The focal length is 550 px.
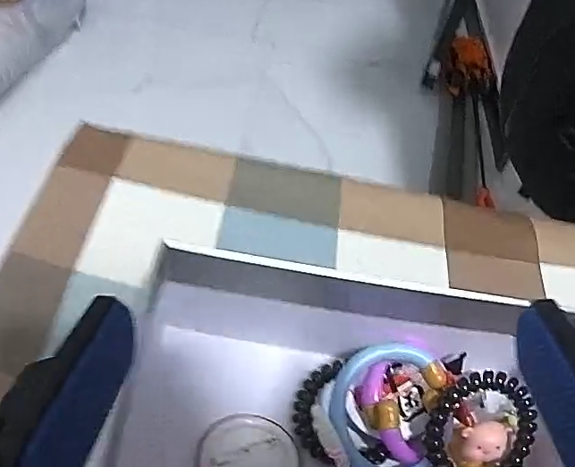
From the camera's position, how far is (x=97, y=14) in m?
1.086

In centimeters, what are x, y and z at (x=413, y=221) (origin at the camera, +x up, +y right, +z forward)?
(0.6, 7.2, 31.2)

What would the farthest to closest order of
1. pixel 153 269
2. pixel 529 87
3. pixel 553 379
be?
pixel 529 87 → pixel 153 269 → pixel 553 379

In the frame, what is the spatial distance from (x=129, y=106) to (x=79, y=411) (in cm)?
91.4

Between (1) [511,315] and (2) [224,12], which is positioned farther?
(2) [224,12]

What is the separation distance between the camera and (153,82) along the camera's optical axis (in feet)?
3.224

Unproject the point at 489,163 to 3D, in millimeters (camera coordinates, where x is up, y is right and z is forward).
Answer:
(125, 373, 967)

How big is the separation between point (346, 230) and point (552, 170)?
32.2 cm

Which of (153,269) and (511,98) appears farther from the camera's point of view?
(511,98)

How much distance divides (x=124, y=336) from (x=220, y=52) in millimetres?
1043

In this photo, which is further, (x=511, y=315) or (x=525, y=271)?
(x=525, y=271)

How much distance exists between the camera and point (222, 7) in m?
1.184

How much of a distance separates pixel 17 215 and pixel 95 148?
537 millimetres

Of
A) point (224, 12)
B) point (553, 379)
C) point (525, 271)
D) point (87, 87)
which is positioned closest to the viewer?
point (553, 379)

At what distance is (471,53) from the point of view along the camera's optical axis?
108.7 centimetres

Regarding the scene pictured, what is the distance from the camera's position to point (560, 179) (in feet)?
1.664

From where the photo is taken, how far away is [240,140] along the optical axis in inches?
36.65

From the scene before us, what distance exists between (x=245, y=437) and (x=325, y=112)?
862 millimetres

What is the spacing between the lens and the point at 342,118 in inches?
39.79

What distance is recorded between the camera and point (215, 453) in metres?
0.210

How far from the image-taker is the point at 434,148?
3.297ft

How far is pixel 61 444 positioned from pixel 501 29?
4.140 ft

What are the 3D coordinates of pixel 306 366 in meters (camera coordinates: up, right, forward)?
(-0.059, 0.008, 0.242)
